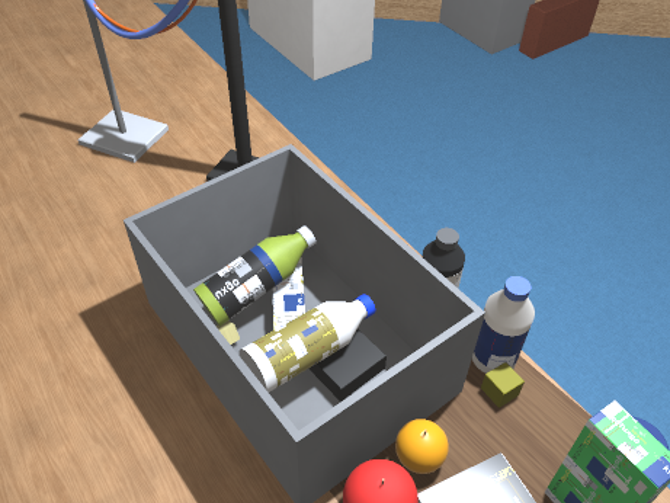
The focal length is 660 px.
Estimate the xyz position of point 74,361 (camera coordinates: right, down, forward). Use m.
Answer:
(-0.353, 0.149, 0.886)

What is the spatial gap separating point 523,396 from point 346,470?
26.0cm

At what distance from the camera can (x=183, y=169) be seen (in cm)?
116.0

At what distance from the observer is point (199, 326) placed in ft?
2.441

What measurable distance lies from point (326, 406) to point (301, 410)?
1.27 inches

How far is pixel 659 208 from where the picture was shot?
2464 mm

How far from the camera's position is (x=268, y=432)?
70.6 cm

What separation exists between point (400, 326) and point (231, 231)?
28.1 centimetres

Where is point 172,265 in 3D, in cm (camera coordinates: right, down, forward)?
(-23.0, 2.0, 92.4)

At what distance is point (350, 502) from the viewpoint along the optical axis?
2.298 feet

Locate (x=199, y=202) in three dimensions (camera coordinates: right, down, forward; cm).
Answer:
(-18.3, -6.6, 88.4)

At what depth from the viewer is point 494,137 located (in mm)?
2748

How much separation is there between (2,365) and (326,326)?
1.466 ft

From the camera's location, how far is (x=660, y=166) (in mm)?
2633

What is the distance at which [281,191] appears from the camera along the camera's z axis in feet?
3.199

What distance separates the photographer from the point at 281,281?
0.903 m
